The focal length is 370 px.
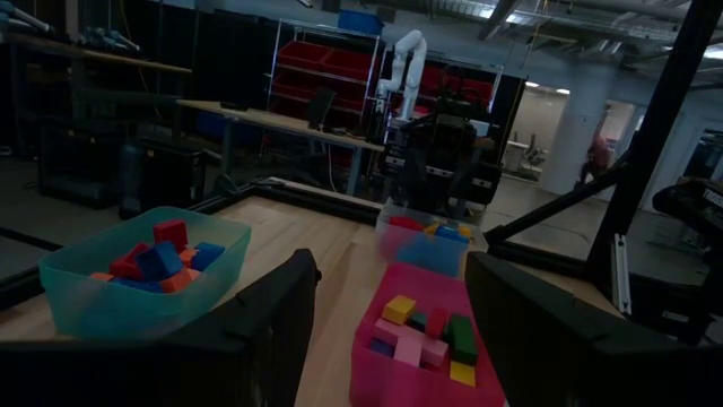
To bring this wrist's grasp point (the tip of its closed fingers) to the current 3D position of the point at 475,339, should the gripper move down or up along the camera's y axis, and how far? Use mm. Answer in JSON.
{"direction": "down", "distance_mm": 124}

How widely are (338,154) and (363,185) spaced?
468mm

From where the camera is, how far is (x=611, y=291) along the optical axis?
25.83 inches

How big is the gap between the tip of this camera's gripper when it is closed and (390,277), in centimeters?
34.7

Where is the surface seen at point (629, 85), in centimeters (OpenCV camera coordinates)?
(307.5, -140.7, 418.5)

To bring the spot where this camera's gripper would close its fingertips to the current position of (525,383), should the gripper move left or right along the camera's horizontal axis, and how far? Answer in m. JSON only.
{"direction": "right", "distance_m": 0.024}

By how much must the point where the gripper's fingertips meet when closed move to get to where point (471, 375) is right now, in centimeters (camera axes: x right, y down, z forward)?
(9.4, 14.4, 24.3)

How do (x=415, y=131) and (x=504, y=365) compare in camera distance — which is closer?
(x=504, y=365)

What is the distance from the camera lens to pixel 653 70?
4.110 meters

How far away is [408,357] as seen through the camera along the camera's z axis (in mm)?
336

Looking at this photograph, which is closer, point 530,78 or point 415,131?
point 415,131

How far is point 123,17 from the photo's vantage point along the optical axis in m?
3.570

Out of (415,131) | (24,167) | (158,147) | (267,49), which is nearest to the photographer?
(415,131)

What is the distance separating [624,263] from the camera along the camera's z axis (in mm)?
668

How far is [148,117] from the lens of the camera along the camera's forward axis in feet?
12.478

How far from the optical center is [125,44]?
136.66 inches

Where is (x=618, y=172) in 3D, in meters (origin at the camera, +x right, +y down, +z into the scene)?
(0.470, -0.064, 0.670)

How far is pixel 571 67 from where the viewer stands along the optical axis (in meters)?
4.150

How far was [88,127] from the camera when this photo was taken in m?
2.541

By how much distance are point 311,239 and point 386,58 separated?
3564 millimetres

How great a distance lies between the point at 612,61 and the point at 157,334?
508.8cm

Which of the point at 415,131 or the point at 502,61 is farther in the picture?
the point at 502,61

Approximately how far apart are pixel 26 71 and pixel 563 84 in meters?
5.189

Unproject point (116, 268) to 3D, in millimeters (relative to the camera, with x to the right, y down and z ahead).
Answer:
(-246, 61, 362)

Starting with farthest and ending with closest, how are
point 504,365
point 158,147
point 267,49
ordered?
point 267,49 > point 158,147 > point 504,365

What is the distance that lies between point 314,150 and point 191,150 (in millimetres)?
1621

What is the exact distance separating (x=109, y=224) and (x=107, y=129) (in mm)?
719
